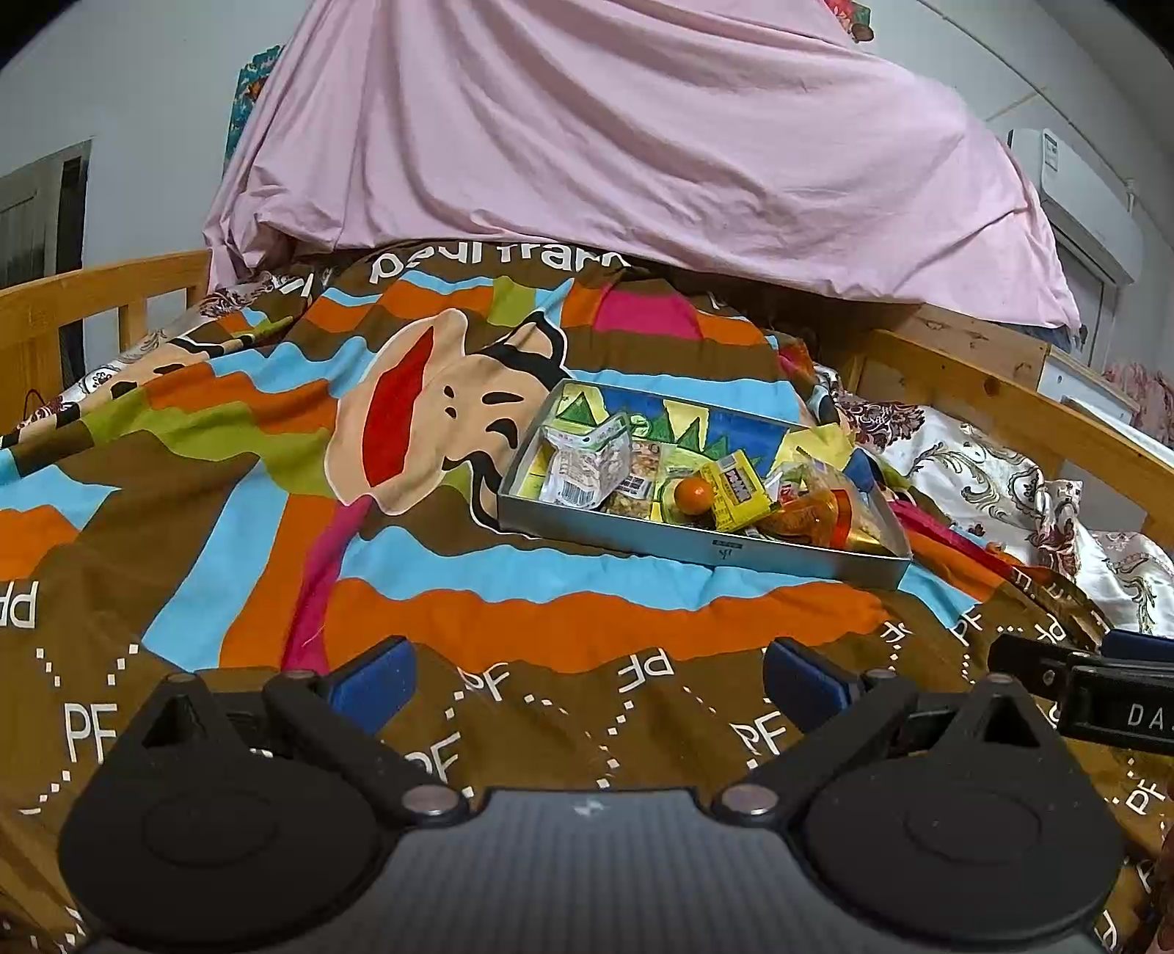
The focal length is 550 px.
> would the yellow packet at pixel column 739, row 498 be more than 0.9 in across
Yes
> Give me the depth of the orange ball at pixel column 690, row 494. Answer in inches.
The orange ball at pixel column 690, row 494 sits about 18.0 in away.
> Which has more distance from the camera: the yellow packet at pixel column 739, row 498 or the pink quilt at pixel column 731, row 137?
The pink quilt is the farther one.
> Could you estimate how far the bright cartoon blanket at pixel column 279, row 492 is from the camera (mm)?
355 mm or so.
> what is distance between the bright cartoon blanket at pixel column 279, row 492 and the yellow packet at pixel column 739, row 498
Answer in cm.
~36.9 cm
